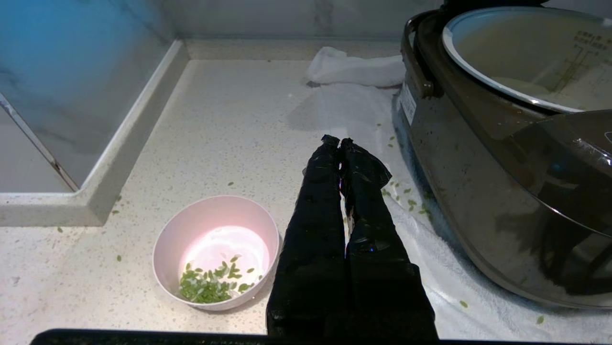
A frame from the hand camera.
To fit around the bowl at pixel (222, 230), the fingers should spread 11.5 centimetres.
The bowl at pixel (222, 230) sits 35.3 centimetres from the camera.
